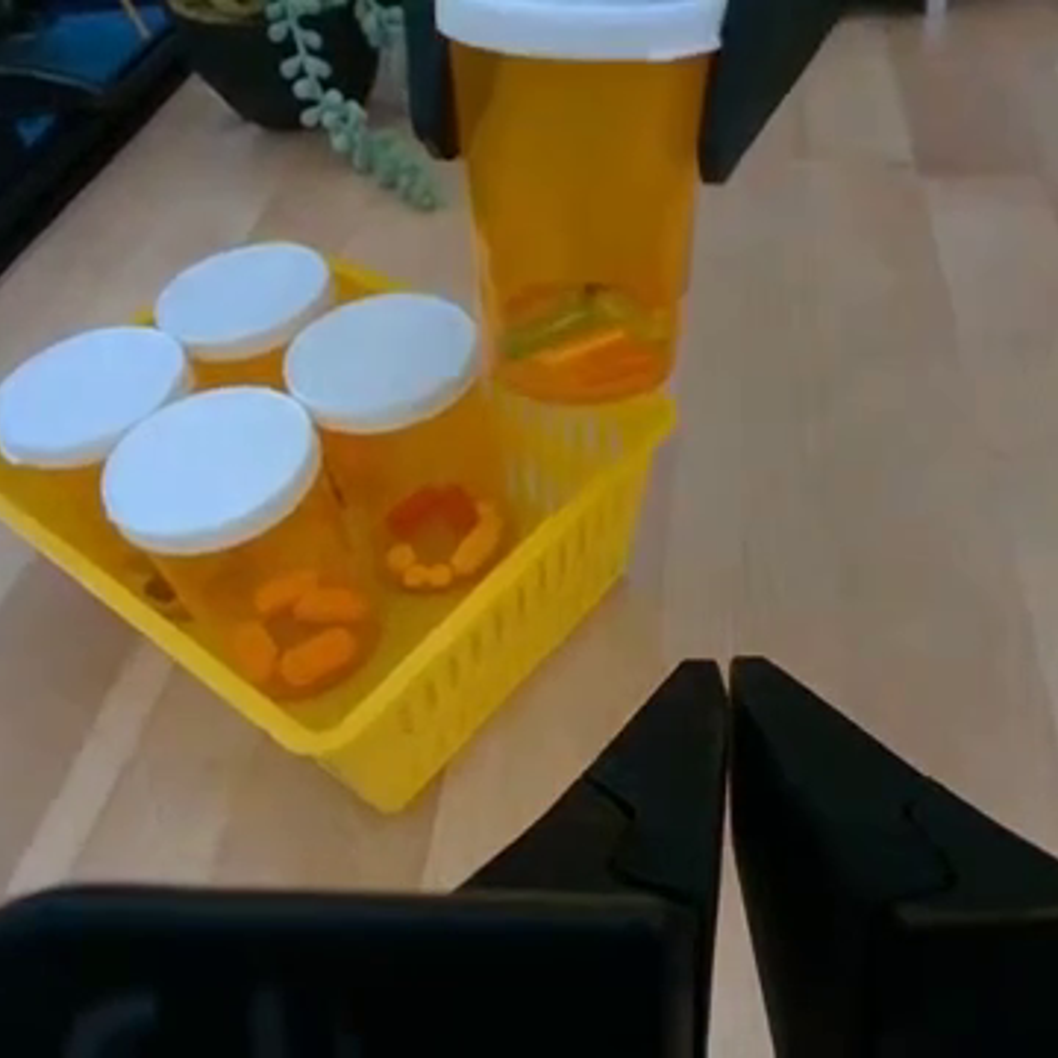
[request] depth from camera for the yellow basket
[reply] 18.4 centimetres
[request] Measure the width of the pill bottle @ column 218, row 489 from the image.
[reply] 3.9 centimetres
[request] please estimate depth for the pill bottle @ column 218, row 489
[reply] 19.4 centimetres
